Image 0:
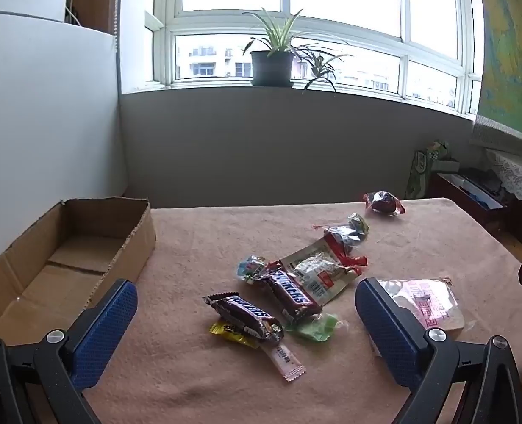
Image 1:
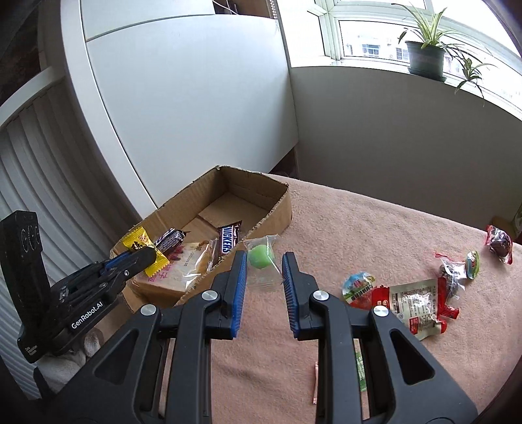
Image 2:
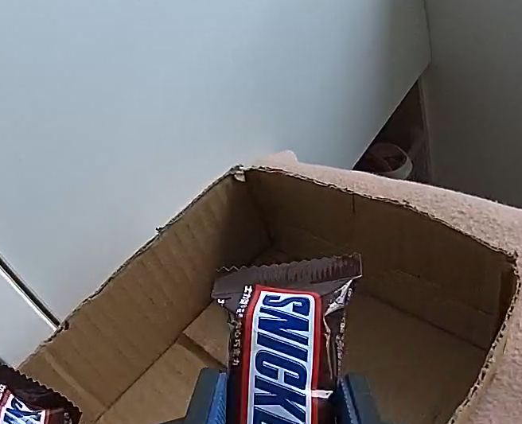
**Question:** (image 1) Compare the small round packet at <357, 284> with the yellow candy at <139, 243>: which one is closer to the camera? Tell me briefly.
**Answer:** Pretty sure it's the yellow candy.

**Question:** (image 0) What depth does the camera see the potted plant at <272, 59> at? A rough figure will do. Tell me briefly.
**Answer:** Maybe 28 in.

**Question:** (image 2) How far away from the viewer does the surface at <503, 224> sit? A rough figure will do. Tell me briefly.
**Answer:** The camera is 10 in from the surface at <503, 224>.

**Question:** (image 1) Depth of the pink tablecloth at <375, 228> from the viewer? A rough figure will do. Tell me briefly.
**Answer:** About 10 in from the camera.

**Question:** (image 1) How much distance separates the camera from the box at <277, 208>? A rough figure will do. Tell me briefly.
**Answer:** Estimated at 10 in.

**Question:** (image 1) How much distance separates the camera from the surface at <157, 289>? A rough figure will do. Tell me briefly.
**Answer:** About 8 in.

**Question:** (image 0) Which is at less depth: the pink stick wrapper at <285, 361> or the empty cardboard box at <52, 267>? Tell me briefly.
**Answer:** Closer: the pink stick wrapper

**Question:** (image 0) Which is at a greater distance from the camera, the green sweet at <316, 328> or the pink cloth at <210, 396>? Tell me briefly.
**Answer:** the green sweet

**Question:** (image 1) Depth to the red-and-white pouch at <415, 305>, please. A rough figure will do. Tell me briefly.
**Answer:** It's 6 in away.

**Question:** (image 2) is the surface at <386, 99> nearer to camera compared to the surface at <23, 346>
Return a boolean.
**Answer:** false

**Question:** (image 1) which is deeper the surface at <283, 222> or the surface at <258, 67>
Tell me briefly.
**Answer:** Farther: the surface at <258, 67>

